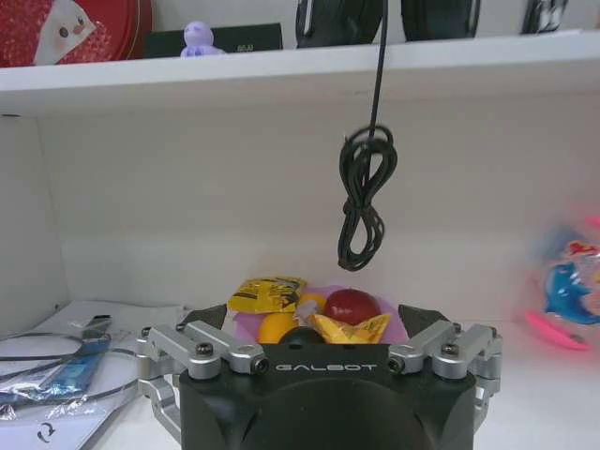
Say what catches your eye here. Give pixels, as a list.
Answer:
- black cord (366, 206)

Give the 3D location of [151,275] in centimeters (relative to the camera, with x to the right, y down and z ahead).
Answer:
(-23.8, 7.9, 60.4)

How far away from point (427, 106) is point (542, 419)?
0.386 metres

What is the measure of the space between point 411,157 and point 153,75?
1.166 feet

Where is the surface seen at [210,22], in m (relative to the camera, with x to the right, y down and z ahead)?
(-0.118, -0.283, 0.504)

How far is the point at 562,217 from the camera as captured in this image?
510 millimetres

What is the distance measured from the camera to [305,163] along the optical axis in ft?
1.753

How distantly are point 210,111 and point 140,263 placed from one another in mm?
274

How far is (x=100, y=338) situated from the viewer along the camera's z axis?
488mm

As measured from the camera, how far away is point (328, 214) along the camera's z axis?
0.547 meters

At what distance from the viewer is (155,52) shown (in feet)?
1.413

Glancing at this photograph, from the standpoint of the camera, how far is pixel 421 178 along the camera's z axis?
1.707 feet

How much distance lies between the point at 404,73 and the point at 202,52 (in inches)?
7.14

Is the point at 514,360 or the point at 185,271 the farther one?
the point at 185,271

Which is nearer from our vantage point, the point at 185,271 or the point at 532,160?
the point at 532,160

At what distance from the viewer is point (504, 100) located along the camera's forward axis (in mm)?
483

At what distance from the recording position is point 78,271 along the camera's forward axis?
0.619m

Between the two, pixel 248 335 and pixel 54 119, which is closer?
pixel 248 335
